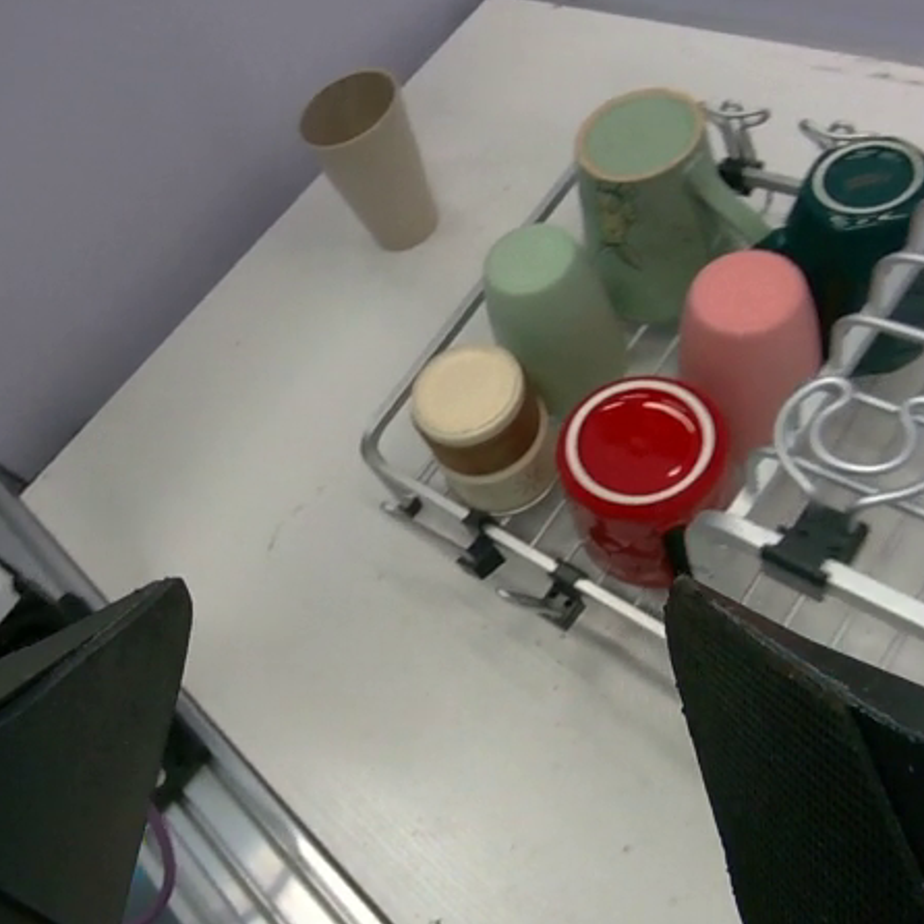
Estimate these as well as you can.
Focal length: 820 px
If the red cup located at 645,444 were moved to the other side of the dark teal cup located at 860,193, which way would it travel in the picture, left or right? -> right
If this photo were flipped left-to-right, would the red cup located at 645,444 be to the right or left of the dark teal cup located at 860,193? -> right
